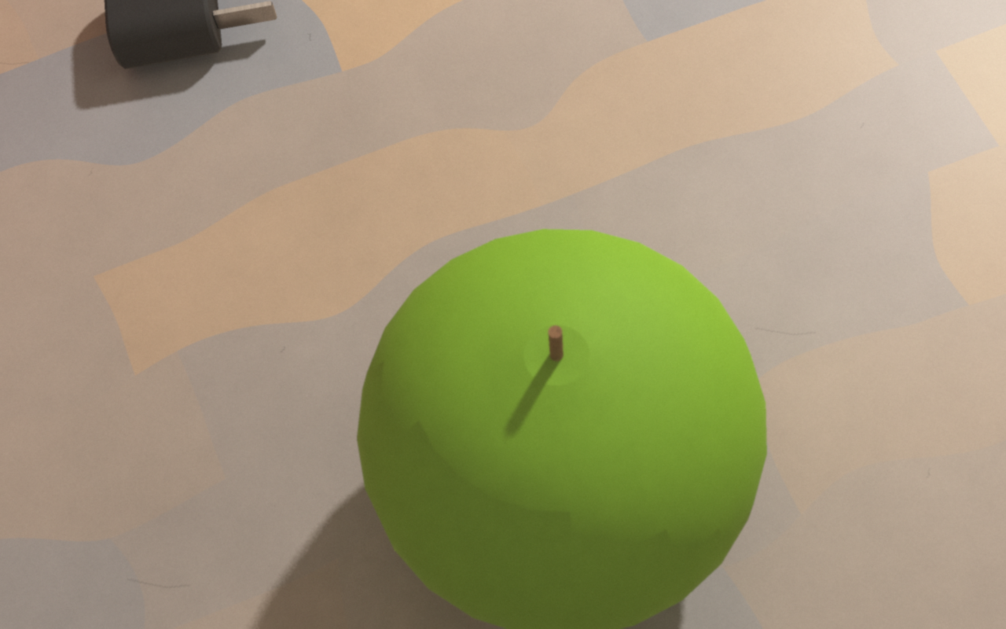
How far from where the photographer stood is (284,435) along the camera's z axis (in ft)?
1.09

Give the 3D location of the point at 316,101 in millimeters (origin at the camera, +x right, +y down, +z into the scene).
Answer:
(-50, -58, 373)

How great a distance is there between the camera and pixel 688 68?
371 mm

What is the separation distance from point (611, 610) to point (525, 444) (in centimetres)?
3.9

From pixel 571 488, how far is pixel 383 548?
0.09 m

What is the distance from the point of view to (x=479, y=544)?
0.830 ft

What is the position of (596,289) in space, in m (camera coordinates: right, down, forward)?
(0.018, -0.005, 0.260)

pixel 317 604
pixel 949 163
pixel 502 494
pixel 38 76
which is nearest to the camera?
pixel 502 494

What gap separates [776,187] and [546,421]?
13.3 centimetres

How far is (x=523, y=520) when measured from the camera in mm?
249

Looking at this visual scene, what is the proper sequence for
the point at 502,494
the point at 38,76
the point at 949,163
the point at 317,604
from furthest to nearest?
the point at 38,76 > the point at 949,163 > the point at 317,604 > the point at 502,494

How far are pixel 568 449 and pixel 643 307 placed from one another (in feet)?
0.10

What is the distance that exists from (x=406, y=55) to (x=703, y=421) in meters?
0.17

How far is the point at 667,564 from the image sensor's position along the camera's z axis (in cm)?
25.7

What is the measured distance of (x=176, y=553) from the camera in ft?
1.05

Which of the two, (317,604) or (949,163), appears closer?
(317,604)

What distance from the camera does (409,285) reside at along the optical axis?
0.35 m

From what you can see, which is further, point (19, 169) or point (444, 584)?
point (19, 169)

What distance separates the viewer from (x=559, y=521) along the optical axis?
248 mm

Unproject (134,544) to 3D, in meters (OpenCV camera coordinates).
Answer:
(-0.086, 0.054, 0.323)

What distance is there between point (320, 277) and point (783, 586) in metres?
0.14

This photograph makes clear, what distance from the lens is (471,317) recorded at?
10.23 inches
